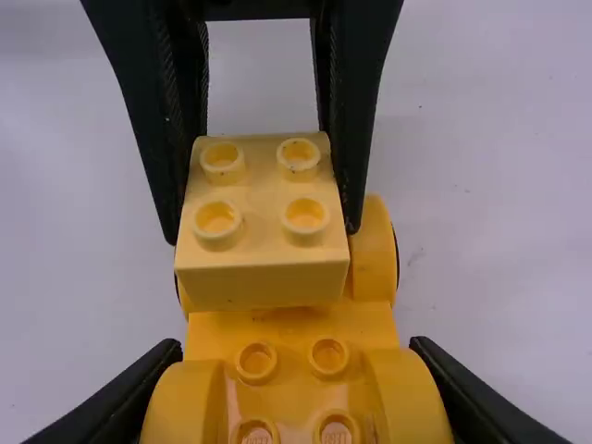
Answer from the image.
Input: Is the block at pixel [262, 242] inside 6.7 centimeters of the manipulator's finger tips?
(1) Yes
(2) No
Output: (1)
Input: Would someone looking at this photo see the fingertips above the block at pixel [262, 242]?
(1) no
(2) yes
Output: (1)
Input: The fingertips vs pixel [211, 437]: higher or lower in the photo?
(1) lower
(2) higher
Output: (2)
